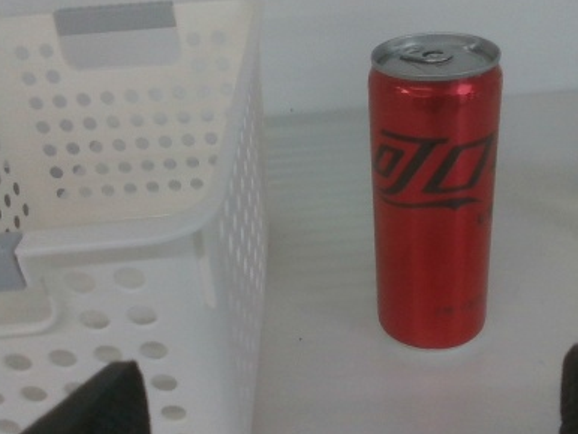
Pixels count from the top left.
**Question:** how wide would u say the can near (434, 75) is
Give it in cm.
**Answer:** Roughly 5.1 cm

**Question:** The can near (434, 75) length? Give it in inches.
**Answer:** Roughly 5.8 in

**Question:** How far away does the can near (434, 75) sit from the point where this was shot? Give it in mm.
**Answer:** Roughly 257 mm

